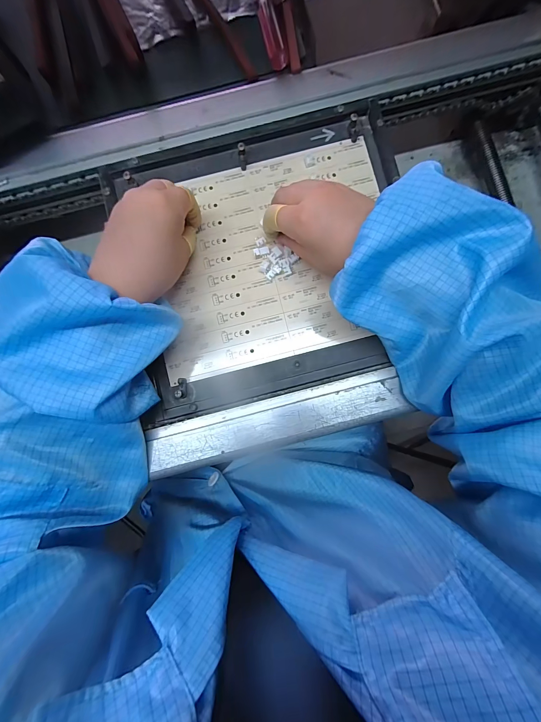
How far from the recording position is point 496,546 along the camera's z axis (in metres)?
0.22

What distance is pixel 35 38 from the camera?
0.32 metres

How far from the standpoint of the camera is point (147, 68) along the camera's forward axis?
12.95 inches

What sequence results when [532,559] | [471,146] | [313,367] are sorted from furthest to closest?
[471,146] → [313,367] → [532,559]

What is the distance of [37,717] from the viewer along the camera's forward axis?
0.443 feet

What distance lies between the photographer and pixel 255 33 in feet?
1.05

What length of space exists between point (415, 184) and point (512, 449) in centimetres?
20.1

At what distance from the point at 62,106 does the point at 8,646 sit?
18.92 inches

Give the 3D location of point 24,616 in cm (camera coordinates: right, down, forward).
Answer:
(-14.8, 15.4, 17.8)

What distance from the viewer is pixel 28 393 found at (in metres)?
0.20

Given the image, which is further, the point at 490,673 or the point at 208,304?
the point at 208,304

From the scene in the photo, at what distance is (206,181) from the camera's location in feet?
1.05

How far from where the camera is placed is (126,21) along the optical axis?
31.2 cm

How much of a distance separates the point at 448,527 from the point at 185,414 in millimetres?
240

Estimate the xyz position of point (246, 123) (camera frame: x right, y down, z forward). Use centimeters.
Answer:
(-2.6, -25.3, 31.5)

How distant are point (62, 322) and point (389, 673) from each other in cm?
27.8

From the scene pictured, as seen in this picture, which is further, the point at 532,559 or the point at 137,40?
the point at 137,40

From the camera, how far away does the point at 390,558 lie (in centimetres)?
21.6

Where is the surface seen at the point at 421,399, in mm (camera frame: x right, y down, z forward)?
(137, 34, 267)

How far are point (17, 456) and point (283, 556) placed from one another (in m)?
0.21

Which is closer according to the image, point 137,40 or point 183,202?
point 183,202

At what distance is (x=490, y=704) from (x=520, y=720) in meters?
0.01

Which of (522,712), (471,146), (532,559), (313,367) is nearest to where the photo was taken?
(522,712)
